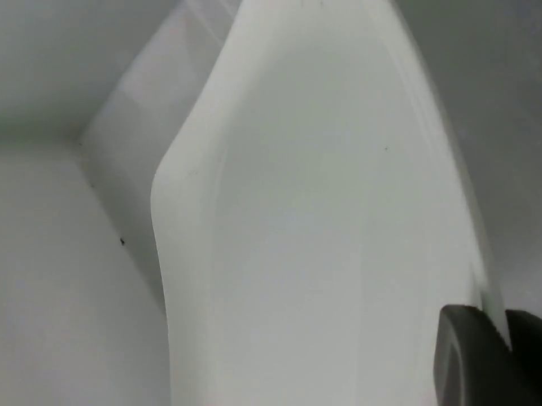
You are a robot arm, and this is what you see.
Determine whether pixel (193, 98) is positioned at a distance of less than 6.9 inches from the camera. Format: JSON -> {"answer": false}
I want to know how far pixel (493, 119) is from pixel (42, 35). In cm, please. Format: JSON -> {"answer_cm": 27.4}
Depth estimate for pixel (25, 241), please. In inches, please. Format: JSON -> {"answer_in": 13.8}
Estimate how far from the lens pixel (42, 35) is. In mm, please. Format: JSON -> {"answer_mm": 330}
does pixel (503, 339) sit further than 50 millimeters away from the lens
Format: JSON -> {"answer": true}
